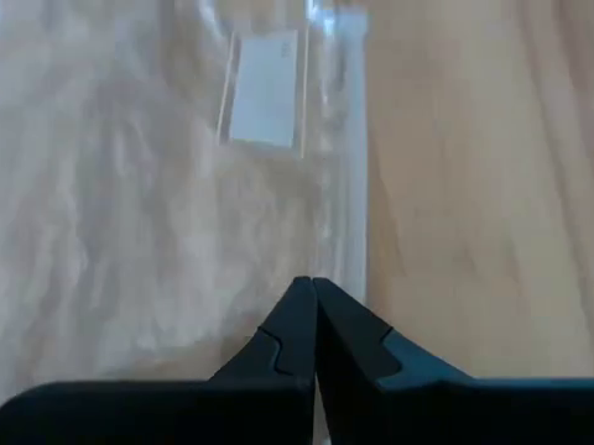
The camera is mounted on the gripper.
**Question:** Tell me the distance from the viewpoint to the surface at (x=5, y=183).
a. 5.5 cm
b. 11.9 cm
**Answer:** b

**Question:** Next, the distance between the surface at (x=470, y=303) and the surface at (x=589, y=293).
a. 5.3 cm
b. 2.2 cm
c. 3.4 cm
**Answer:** c

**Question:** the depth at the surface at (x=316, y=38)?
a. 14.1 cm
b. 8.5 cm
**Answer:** a

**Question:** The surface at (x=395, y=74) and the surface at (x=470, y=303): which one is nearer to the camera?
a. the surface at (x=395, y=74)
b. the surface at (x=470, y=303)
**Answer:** b

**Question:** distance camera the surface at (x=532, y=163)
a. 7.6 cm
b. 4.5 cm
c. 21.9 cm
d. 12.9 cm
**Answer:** d

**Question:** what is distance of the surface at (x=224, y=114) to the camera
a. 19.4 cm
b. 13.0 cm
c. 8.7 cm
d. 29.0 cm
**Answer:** b

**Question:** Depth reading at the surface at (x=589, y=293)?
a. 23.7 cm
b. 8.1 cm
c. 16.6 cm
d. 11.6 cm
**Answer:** d

